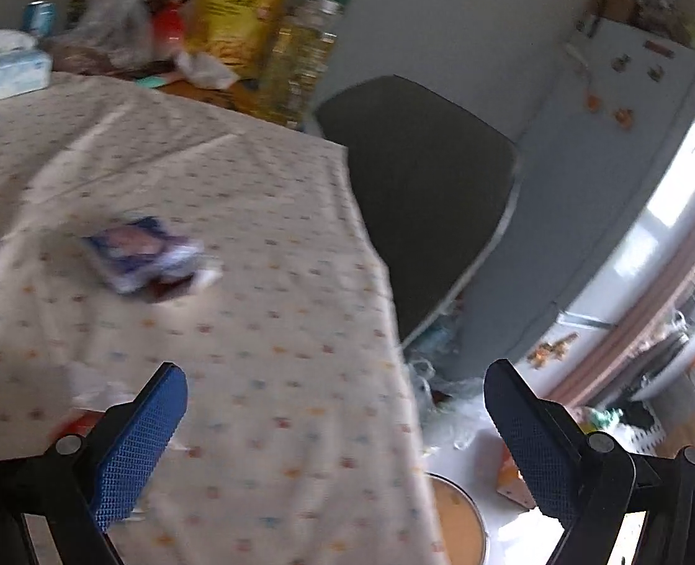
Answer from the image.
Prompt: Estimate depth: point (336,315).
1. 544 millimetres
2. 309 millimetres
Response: 2

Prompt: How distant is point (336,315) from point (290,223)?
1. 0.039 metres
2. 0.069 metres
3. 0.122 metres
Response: 3

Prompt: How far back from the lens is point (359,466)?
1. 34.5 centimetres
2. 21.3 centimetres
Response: 2

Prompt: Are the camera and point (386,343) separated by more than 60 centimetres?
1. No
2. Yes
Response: 1

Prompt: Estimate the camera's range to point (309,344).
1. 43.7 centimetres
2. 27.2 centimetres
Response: 2

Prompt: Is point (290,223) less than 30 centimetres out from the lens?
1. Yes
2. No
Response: 2

